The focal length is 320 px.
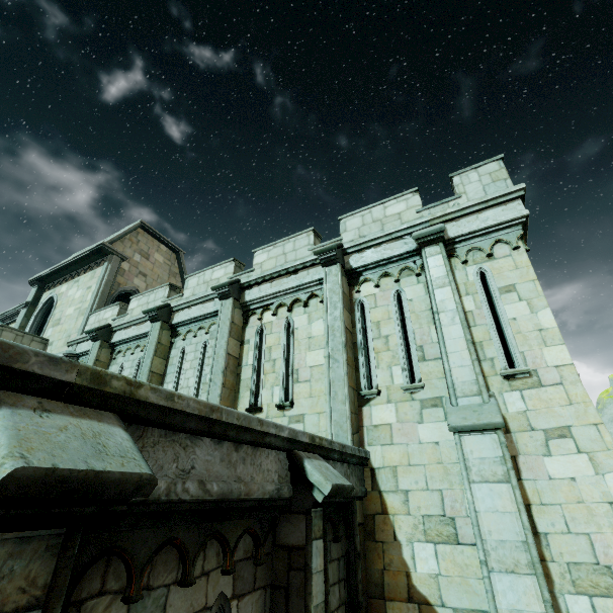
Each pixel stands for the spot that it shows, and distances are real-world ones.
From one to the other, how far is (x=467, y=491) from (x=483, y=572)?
103 centimetres

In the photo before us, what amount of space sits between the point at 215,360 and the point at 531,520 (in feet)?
25.4

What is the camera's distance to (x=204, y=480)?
2994 mm

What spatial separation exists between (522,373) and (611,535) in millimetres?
2511

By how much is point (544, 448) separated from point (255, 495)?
4.92 metres

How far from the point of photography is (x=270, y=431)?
3.83 meters

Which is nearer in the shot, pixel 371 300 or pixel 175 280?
pixel 371 300

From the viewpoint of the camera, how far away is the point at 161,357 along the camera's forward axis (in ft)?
36.5

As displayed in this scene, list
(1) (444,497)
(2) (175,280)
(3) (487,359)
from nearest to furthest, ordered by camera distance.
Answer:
(1) (444,497) < (3) (487,359) < (2) (175,280)

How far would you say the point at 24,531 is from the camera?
1.61 meters

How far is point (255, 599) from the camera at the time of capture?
3.46m

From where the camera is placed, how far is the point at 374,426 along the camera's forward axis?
271 inches

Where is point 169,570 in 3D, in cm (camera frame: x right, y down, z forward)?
(-116, 223, 272)

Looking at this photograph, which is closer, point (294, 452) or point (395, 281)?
point (294, 452)

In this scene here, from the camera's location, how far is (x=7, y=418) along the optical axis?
1654 mm

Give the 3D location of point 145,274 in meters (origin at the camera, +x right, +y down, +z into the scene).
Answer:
(-9.22, -1.82, 18.73)

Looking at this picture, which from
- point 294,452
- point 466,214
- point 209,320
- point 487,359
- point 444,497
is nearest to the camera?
point 294,452

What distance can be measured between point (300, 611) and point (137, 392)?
10.1 feet

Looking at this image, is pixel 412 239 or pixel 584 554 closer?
pixel 584 554

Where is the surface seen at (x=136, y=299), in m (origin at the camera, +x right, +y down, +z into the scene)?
(-7.12, -0.27, 13.68)

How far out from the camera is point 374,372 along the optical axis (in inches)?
292

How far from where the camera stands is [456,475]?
5.72 metres

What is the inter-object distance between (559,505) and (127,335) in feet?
44.3
